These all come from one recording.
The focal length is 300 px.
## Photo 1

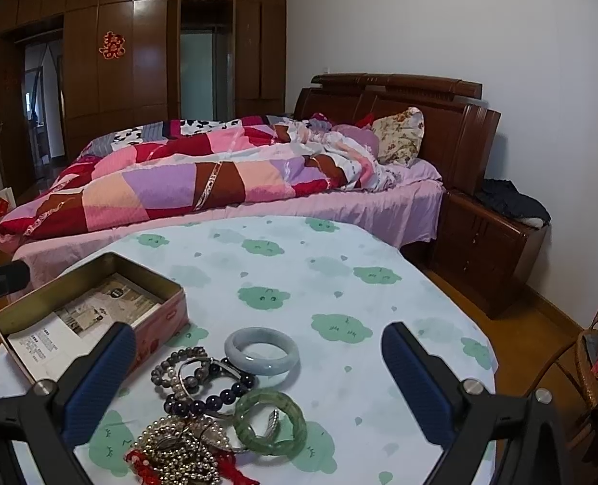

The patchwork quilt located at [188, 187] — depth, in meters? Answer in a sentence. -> The depth is 0.91 m.
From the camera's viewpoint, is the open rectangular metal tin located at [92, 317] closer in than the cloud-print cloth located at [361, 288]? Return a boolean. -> true
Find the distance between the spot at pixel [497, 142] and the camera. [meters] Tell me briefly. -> Approximately 1.32 m.
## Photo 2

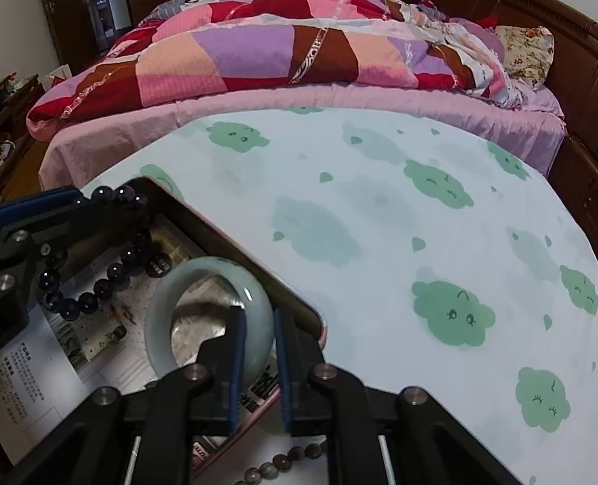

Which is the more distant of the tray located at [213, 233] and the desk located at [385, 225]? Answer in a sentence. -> The desk lies farther out.
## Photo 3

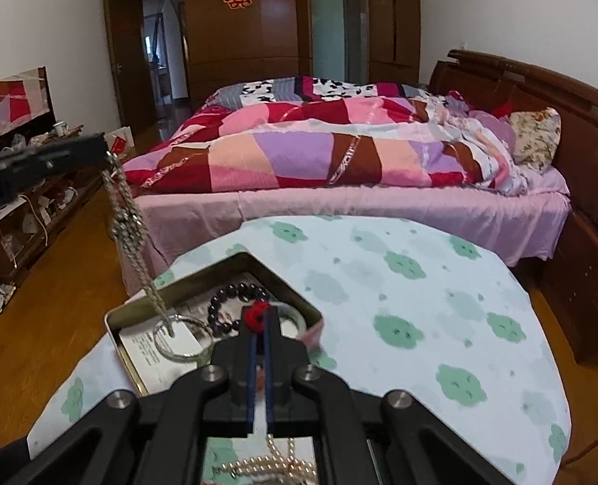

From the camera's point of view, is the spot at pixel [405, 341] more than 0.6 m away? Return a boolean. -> false
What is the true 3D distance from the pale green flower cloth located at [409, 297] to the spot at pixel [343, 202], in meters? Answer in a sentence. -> That's roughly 0.56 m.
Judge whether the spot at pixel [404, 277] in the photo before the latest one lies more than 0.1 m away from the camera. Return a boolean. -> true
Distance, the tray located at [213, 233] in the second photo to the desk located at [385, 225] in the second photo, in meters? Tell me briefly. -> ~0.12 m
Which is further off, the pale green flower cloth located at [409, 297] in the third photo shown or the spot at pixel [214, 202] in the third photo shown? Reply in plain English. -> Farther: the spot at pixel [214, 202] in the third photo shown
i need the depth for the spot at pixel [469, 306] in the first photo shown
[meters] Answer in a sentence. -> Its depth is about 1.28 m.
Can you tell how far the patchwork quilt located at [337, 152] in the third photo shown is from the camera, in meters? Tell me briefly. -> Approximately 0.91 m.
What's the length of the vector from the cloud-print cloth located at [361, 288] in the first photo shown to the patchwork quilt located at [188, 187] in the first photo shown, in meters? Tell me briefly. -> Straight line: 0.73 m.
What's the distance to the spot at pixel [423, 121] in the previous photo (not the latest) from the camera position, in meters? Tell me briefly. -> Approximately 0.30 m.
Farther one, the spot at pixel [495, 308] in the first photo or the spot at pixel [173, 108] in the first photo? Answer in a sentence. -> That's the spot at pixel [173, 108] in the first photo.
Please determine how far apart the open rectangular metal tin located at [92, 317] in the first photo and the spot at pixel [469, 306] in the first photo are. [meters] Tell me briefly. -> Somewhere around 1.51 m.
